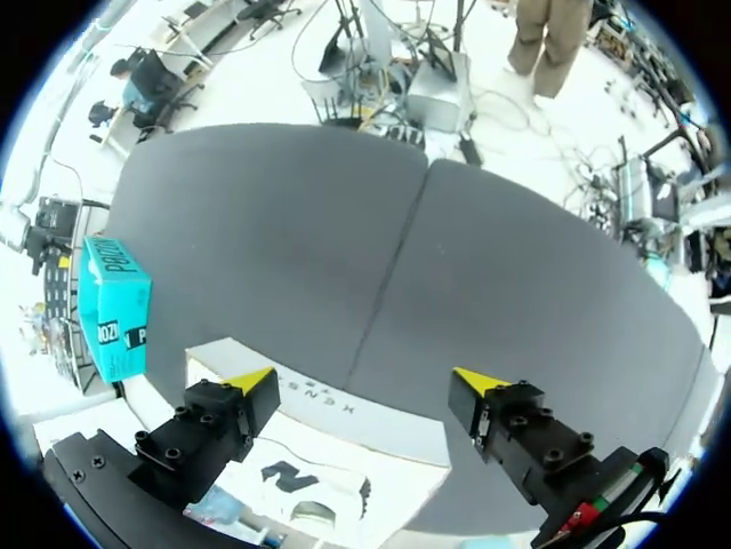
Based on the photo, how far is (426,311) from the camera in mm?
305

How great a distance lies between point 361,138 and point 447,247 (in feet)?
0.697

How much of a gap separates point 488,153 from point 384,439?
4.119ft

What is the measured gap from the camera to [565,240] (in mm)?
266

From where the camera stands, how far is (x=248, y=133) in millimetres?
377

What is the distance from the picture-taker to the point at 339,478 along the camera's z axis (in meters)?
0.297

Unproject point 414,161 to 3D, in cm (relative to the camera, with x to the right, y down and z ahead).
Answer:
(6.9, -17.2, 31.4)

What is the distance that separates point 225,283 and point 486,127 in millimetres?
1349

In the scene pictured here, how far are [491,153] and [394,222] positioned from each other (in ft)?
3.446

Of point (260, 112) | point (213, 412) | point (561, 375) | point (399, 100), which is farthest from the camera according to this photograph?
point (260, 112)

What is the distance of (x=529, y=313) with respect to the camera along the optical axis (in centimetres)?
27.7

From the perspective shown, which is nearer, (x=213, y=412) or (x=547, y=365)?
(x=213, y=412)

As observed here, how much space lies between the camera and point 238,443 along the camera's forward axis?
0.064 meters

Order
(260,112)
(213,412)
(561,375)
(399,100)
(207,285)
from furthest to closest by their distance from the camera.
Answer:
1. (260,112)
2. (399,100)
3. (207,285)
4. (561,375)
5. (213,412)

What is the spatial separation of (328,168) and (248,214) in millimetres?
155

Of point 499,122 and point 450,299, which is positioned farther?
point 499,122

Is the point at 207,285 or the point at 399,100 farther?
the point at 399,100

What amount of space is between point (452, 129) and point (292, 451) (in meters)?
1.235

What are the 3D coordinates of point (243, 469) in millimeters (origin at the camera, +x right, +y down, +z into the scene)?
(-215, 332, 286)

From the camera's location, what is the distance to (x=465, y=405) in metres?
0.089

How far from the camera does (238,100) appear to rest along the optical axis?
136.5 cm

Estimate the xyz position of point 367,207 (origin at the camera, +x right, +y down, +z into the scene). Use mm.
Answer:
(1, -101, 324)

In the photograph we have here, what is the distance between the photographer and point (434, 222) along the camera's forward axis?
0.307 meters
